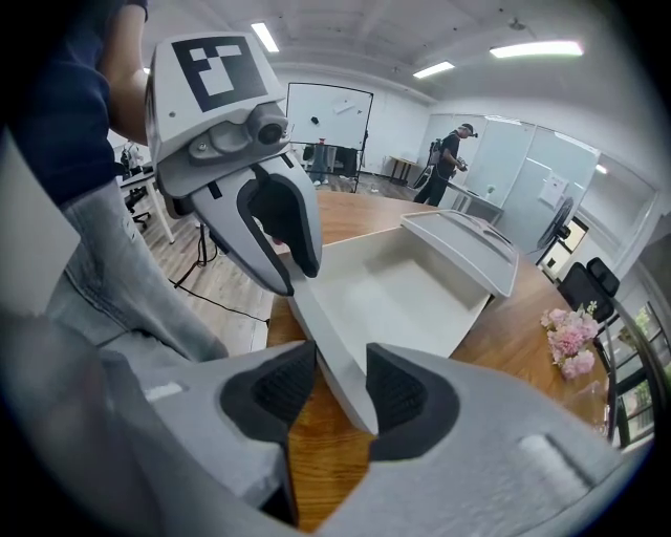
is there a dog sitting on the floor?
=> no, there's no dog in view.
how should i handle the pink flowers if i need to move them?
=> gently, without squashing the petals
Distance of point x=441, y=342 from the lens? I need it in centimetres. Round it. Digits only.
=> 16
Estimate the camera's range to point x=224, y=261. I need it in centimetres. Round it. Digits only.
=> 124
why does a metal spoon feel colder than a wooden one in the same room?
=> metal conducts heat away from your hand faster than wood does.
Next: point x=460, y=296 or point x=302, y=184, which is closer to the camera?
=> point x=302, y=184
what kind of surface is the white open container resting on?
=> a brown wooden table
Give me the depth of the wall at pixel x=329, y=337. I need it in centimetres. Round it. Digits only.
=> 12
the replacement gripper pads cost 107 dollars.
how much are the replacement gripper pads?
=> they cost 107 dollars.
